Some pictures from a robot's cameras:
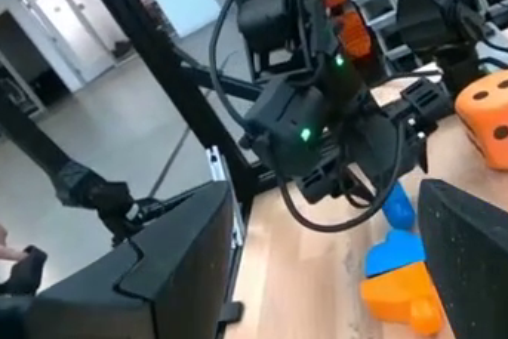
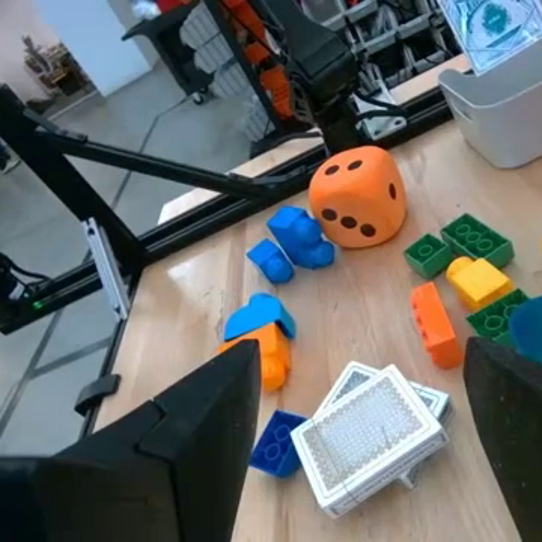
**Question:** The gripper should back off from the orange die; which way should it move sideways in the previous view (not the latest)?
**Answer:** left

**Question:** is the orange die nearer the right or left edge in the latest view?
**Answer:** right

